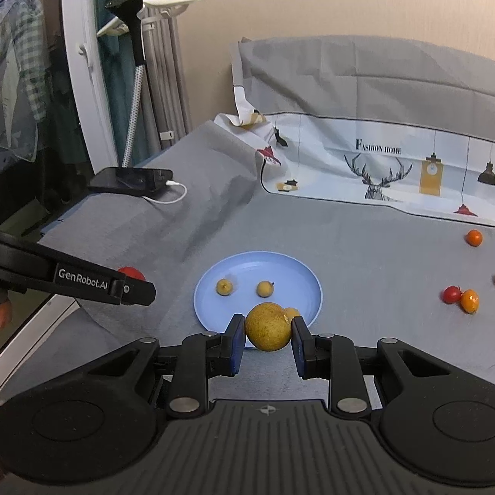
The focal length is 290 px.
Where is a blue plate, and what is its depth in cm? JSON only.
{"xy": [297, 288], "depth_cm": 46.4}
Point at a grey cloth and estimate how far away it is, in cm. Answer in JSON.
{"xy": [363, 78], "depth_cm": 61.7}
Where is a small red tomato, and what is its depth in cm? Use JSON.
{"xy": [452, 294], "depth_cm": 41.5}
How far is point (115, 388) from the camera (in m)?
0.06
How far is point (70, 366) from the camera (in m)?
0.27
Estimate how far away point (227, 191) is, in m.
0.58
